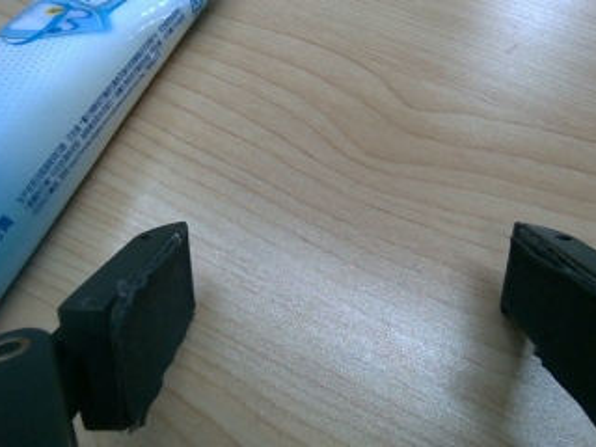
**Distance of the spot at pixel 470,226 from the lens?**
About 11.2 cm.

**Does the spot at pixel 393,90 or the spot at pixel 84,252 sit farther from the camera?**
The spot at pixel 393,90.

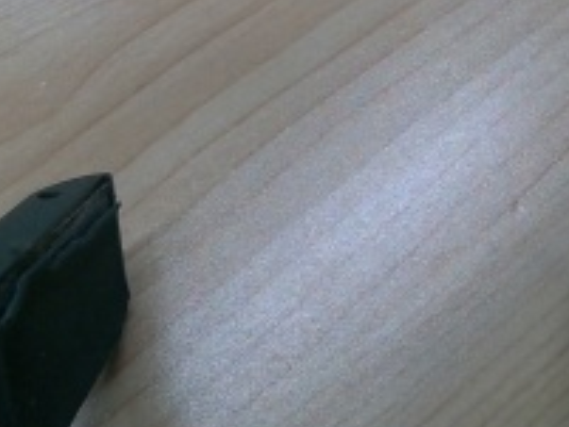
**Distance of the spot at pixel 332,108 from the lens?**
About 11.9 cm.

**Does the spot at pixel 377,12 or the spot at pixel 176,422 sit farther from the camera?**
The spot at pixel 377,12.

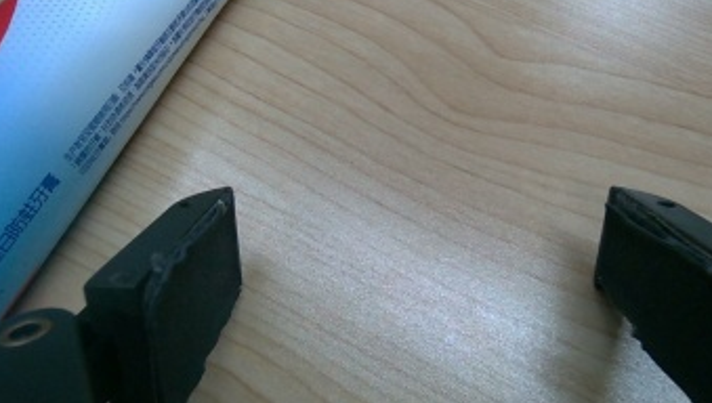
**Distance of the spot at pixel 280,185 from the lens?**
About 11.7 cm.

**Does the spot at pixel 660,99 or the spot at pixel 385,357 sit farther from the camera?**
The spot at pixel 660,99.

